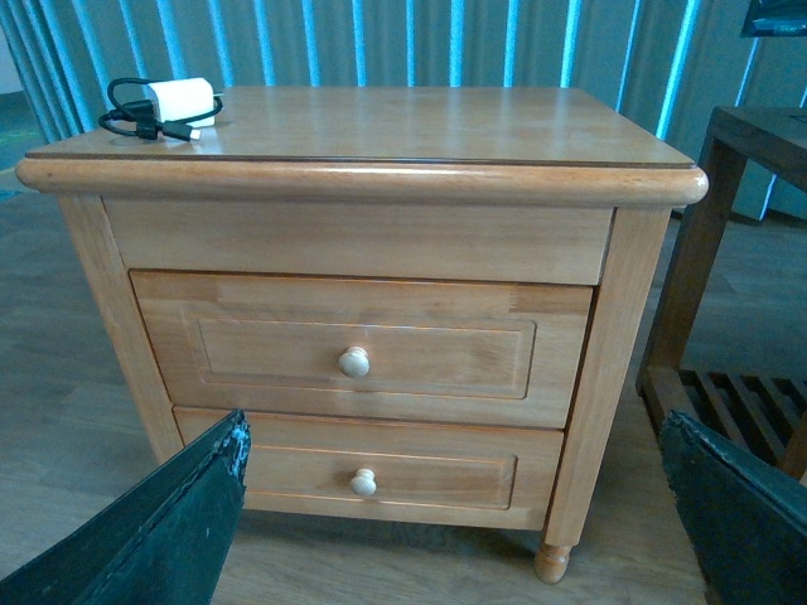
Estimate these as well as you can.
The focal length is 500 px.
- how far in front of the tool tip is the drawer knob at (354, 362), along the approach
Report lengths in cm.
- 25.5 centimeters
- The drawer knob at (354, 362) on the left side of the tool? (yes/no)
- yes
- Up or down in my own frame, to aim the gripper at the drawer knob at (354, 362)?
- down
